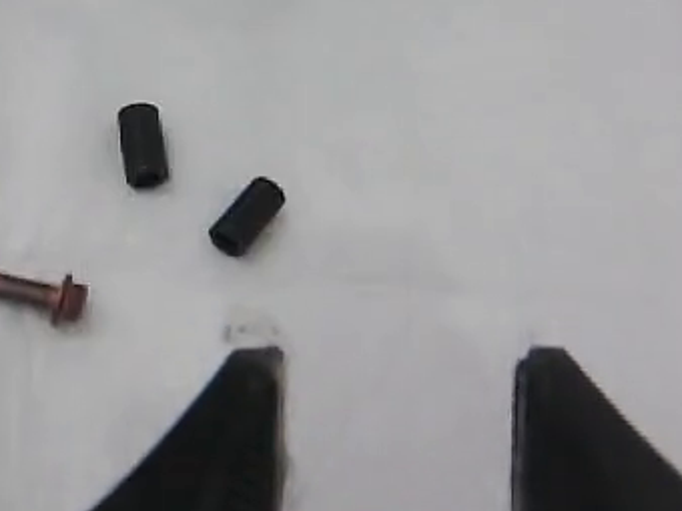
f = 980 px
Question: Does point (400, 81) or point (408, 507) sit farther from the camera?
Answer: Point (400, 81)

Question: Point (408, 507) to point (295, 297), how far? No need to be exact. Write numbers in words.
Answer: Ninety-seven millimetres

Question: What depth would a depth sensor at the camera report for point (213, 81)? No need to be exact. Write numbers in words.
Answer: Four hundred sixty-four millimetres

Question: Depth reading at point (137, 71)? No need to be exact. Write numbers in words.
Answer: Four hundred fifty-two millimetres

